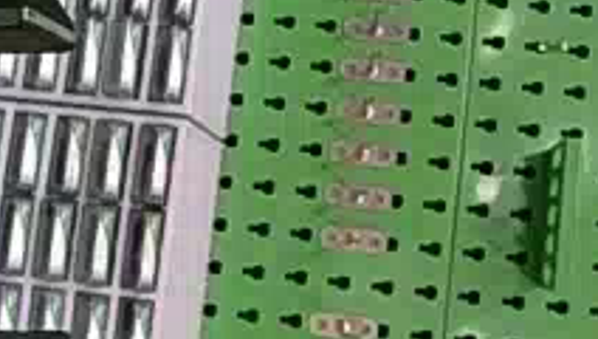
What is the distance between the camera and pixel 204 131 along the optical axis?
0.645 metres

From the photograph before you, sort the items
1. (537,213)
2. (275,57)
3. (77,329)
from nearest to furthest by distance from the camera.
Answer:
(77,329)
(537,213)
(275,57)

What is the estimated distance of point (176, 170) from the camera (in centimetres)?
57.2

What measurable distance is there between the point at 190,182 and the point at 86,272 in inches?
5.08

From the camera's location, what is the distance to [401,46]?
725mm

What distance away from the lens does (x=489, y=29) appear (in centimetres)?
71.7

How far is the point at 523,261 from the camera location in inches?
26.83

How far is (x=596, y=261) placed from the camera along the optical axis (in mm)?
669

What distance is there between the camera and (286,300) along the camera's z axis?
2.301 feet

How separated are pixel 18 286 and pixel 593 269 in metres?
0.601

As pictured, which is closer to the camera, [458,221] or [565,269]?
[565,269]

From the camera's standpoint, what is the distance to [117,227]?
22.25 inches

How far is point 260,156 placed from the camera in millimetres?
726

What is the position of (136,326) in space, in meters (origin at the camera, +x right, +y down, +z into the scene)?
(-0.146, 0.142, 0.555)

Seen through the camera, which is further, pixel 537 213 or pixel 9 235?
pixel 537 213

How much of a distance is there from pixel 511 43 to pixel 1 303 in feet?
2.000

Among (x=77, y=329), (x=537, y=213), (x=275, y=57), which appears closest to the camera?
(x=77, y=329)

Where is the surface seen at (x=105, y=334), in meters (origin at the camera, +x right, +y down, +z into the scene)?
(-0.174, 0.150, 0.557)

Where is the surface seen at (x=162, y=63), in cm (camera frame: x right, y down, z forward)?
(-12.8, -9.9, 58.7)

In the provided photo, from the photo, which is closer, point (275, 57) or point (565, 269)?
point (565, 269)

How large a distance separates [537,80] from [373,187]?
230 mm

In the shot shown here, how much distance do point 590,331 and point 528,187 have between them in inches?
6.95

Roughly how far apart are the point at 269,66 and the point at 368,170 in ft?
0.565
